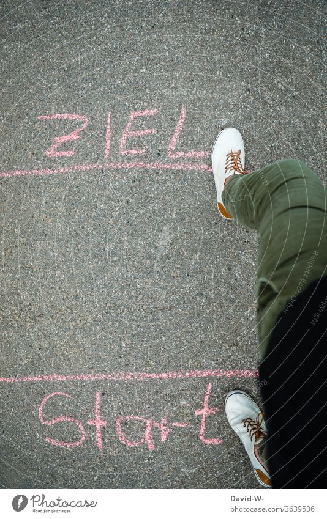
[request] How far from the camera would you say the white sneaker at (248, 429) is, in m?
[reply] 1.32
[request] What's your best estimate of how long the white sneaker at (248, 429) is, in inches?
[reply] 11
